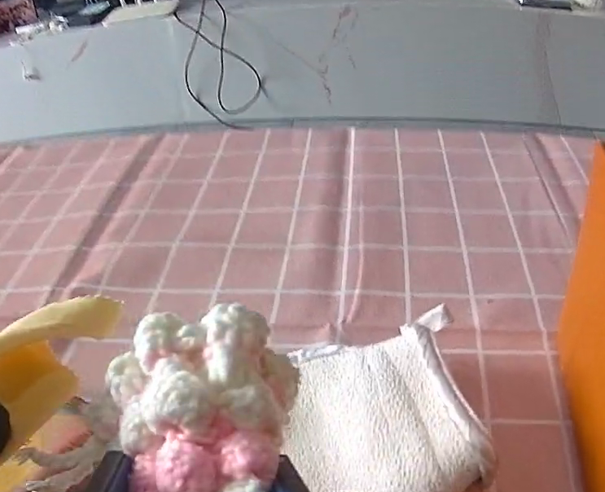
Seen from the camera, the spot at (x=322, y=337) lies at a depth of 34.1cm.
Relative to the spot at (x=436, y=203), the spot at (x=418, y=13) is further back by 95.7cm.
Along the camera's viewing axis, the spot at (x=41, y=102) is 167.1cm out.
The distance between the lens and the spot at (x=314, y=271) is 39.4cm.
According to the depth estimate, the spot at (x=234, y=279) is 39.3cm from the camera.
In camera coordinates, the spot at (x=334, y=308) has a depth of 36.1cm.
